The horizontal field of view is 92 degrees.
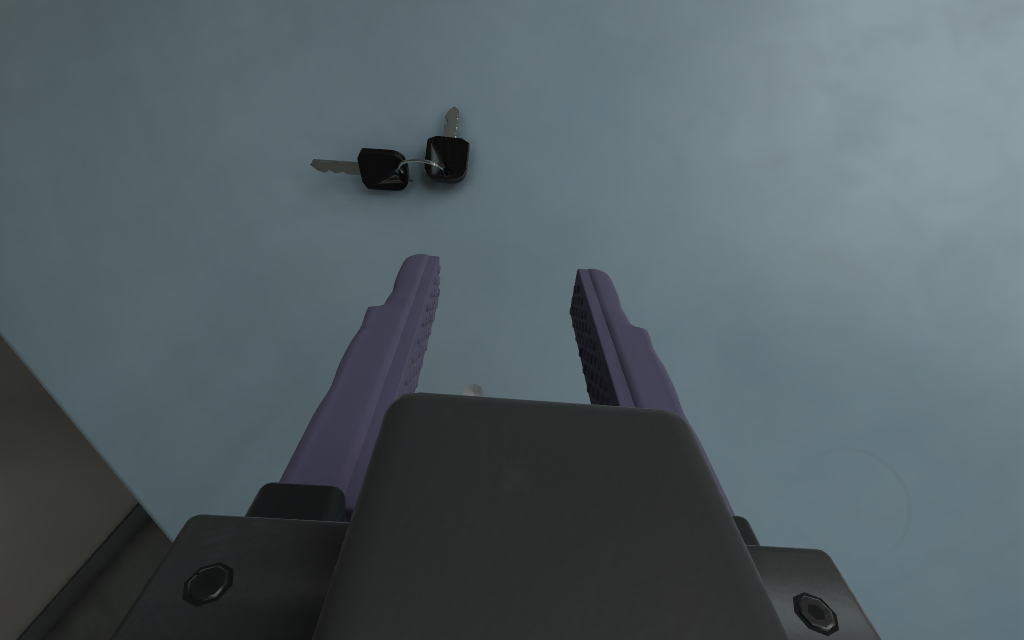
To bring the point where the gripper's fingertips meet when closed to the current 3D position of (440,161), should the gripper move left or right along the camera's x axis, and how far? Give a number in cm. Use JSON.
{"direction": "left", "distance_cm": 3.7}

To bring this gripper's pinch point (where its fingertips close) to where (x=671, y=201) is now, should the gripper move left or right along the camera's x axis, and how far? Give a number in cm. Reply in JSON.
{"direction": "right", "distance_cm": 8.4}

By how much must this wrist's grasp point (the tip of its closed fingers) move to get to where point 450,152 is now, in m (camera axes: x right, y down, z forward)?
(-0.031, -0.078, 0.101)

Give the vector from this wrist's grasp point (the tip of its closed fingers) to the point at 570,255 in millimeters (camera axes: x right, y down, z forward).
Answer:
(32, -22, 93)

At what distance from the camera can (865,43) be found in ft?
0.82

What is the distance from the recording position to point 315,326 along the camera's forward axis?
0.909 feet

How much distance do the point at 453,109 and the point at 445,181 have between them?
0.04 metres

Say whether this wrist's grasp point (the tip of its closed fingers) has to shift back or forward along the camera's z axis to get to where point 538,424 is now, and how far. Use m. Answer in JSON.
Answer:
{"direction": "back", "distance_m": 0.121}

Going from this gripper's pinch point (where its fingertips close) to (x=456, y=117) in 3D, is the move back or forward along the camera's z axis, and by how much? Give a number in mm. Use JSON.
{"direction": "forward", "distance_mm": 107}

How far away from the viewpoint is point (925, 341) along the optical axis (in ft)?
0.76

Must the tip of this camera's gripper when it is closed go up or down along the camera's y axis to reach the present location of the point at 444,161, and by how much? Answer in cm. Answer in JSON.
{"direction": "up", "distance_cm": 7.3}

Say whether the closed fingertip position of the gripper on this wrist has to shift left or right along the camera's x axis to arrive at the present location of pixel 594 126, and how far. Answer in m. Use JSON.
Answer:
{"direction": "right", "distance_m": 0.046}

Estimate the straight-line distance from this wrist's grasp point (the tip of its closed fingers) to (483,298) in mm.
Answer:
98

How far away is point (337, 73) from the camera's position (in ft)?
0.96

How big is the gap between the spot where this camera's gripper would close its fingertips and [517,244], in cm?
10.2

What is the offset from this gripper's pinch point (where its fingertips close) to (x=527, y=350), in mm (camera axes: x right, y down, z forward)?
(10, 28, 90)

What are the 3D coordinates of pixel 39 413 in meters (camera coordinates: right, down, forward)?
(-0.731, 0.145, 0.771)

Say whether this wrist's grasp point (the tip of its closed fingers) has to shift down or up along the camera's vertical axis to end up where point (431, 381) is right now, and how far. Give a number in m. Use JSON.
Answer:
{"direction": "down", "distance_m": 0.045}

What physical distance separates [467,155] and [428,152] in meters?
0.02

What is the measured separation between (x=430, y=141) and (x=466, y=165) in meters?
0.02
